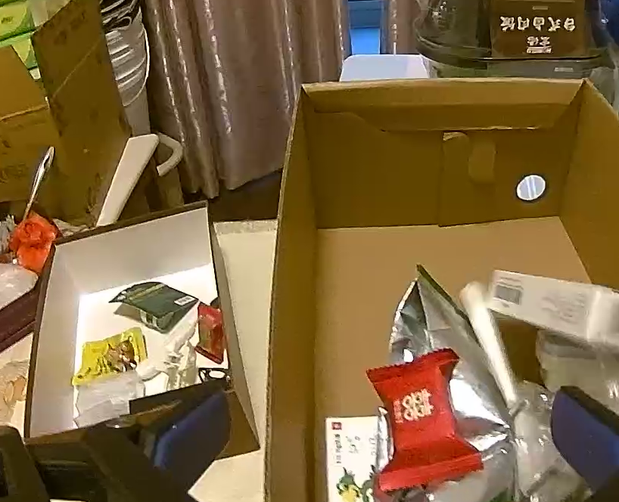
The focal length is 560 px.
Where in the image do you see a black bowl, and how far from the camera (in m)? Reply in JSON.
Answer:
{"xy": [509, 9], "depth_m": 0.470}

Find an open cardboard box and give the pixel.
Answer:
(297, 258)

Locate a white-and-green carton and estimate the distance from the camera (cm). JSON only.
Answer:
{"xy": [599, 315], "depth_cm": 21.7}

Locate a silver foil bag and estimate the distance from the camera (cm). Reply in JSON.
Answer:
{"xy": [462, 380], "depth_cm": 26.8}

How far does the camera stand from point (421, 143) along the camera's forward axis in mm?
401

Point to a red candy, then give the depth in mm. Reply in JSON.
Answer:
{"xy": [424, 430], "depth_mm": 235}

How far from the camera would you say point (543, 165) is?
0.408 meters

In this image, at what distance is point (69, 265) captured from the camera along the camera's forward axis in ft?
2.618

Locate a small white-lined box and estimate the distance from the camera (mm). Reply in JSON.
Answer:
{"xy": [130, 258], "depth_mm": 818}

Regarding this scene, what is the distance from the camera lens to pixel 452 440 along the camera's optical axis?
0.741 feet

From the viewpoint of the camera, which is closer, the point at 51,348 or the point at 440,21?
the point at 440,21

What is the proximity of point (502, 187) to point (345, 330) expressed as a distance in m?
0.170

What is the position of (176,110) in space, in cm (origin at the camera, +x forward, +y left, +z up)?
(162.8, 40.5, 41.6)

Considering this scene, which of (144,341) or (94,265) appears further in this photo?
(94,265)

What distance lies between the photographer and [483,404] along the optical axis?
0.845ft

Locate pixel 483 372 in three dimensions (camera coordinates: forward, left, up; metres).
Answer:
(0.271, -0.087, -0.062)

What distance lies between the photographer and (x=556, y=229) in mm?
431

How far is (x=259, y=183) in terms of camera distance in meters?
1.860

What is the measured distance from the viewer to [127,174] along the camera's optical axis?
1226 mm

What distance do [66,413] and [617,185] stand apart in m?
0.644

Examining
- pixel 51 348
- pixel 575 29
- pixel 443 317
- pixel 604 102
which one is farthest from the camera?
pixel 51 348

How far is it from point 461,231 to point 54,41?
2.796 feet

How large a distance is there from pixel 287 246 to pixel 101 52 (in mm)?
1108
